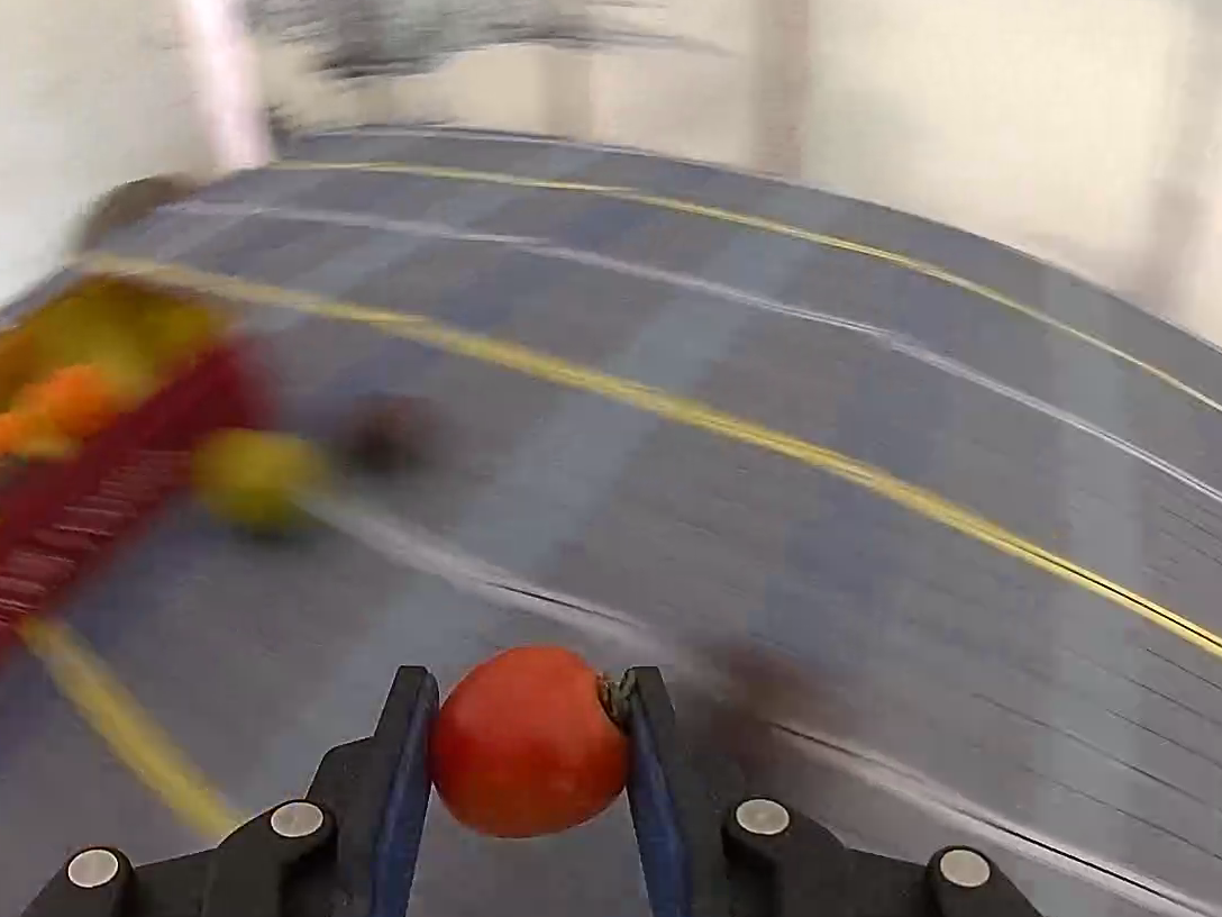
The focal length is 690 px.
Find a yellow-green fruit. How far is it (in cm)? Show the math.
Location: (257, 479)
Edges: (238, 527), (273, 432)
Span in the image = √((273 - 238)² + (527 - 432)²) = 101 px
Actual span ≈ 3.4 cm
Distance from the camera = focal length × actual span / span in the image = 690 × 3.4 / 101 = 23.2 cm
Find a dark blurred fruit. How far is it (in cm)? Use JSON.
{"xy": [768, 686], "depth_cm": 18.1}
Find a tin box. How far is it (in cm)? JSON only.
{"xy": [60, 557], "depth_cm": 21.4}
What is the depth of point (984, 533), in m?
0.212
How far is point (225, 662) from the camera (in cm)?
19.9
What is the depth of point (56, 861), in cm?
14.9
